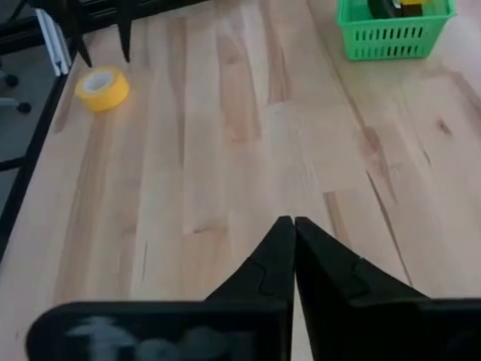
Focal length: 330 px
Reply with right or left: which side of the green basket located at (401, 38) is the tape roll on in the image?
left
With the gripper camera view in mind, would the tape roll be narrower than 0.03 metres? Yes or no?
No
